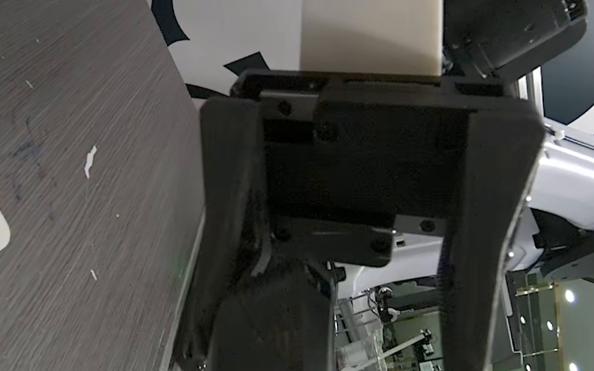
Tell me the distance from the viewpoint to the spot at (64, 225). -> 329 millimeters.
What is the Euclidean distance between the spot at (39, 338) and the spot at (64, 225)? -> 83 millimeters.
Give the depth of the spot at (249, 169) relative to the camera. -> 138 millimeters.
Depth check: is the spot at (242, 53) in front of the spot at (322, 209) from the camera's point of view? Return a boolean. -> False
